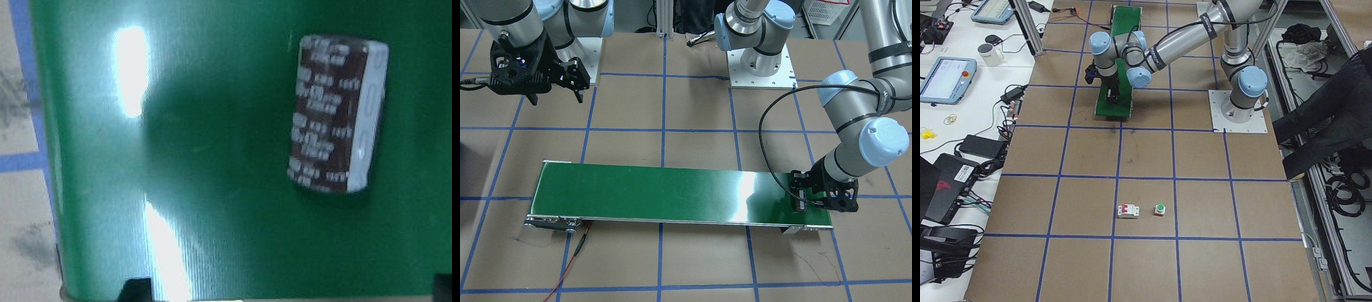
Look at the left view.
Is the target, the capacitor located at 337,115, left or right of where the fingers are?
right
Tell me the up/down offset of the capacitor located at 337,115 relative to the end effector's line of sight in the wrist image. (in centimeters) Digits only. Use signs: + is up.
+5.3
Would the gripper still be short of the capacitor located at 337,115 after advancing 1.2 centimetres in the direction it points?
yep
